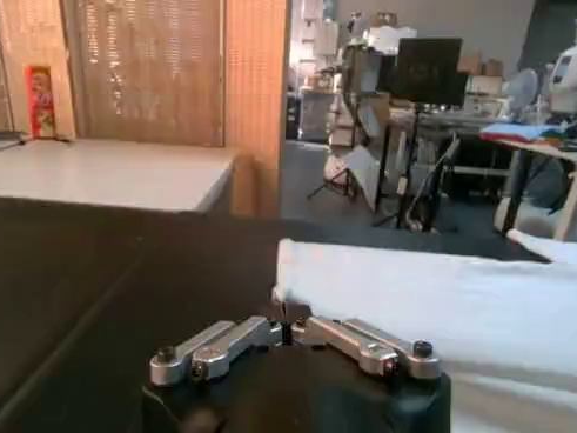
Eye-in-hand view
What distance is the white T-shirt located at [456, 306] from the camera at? I'd estimate 411 mm.
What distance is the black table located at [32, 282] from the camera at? I'd estimate 392 mm.
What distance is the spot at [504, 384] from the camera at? I'd estimate 304 mm.
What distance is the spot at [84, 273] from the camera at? I'd estimate 420 mm.
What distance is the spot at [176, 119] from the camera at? I'd estimate 1387 mm.
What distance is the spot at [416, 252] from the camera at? I'd estimate 536 mm.
